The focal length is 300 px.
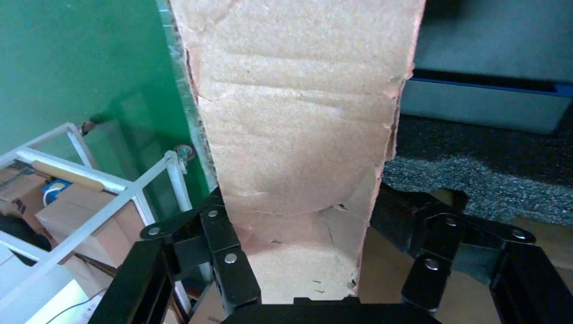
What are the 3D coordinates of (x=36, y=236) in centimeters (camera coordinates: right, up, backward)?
(-99.2, -28.1, -115.0)

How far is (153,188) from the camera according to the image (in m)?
1.478

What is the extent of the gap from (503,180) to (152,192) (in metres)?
1.537

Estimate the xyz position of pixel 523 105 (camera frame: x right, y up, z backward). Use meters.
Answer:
(0.224, 0.057, -0.276)

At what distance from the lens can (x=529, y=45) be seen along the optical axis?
0.270 meters

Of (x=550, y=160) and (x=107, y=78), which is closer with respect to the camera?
(x=550, y=160)

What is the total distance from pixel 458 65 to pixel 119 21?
1.191 meters

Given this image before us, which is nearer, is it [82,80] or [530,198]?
[530,198]

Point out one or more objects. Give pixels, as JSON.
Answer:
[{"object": "small box", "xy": [296, 135]}]

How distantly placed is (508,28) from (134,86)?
1.337 meters

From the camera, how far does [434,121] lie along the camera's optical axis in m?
0.310

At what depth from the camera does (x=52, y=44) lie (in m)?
1.296

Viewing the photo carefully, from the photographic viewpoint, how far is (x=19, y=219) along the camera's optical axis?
1.117 meters

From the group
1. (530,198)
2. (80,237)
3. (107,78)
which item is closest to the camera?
(530,198)

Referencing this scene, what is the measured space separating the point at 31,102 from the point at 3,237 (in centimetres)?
111.2

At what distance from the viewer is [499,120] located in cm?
28.7

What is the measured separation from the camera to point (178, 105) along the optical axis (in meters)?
1.229

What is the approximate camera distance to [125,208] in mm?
1064
